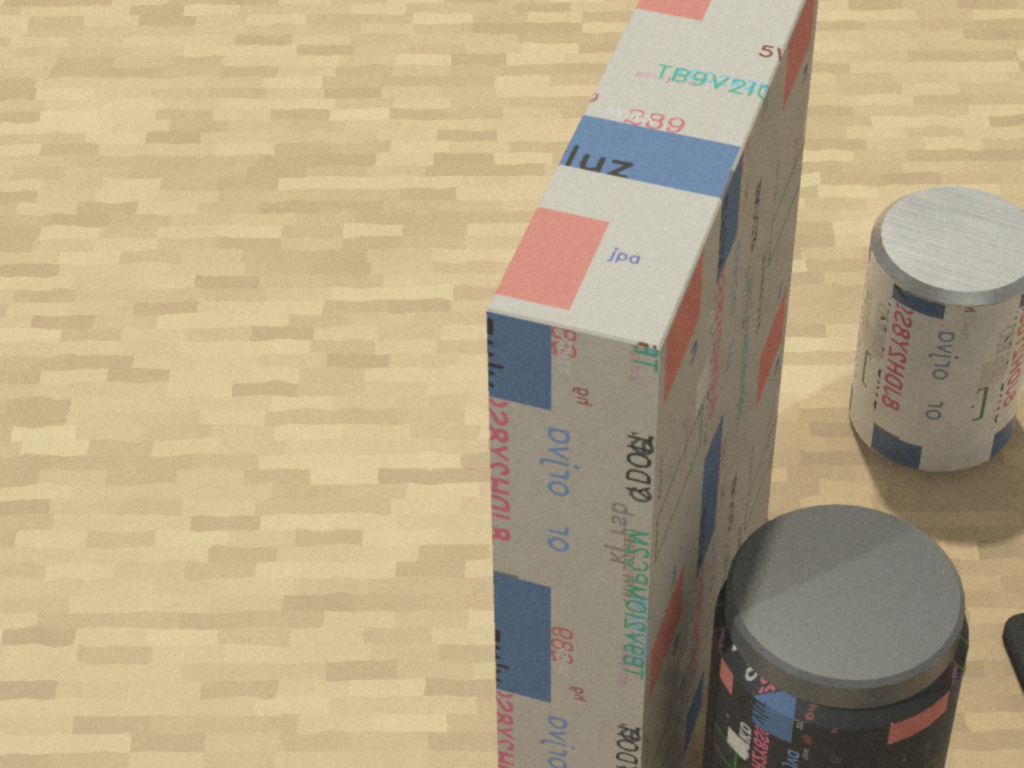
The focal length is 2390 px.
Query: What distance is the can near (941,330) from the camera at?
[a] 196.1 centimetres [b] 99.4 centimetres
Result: [b]
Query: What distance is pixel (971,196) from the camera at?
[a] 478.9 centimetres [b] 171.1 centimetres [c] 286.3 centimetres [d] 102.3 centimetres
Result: [d]
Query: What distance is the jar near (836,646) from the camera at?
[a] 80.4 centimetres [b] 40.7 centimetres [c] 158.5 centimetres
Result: [a]
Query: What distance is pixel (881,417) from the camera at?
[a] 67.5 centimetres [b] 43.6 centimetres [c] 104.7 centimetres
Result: [c]
